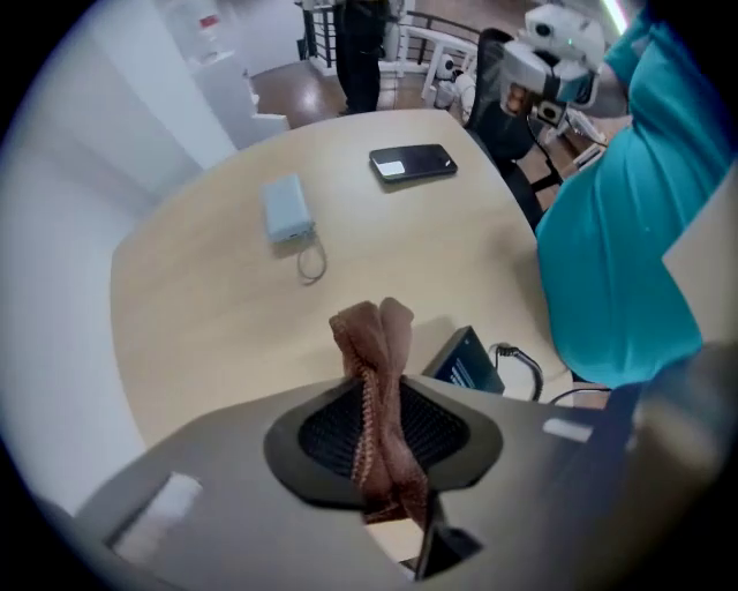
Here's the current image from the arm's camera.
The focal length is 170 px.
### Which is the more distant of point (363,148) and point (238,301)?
Point (363,148), I'd say.

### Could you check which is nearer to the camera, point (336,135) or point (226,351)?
It's point (226,351).

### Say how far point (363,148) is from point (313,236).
Looks like 19.2 cm.

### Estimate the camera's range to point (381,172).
It's roughly 24.8 cm from the lens.

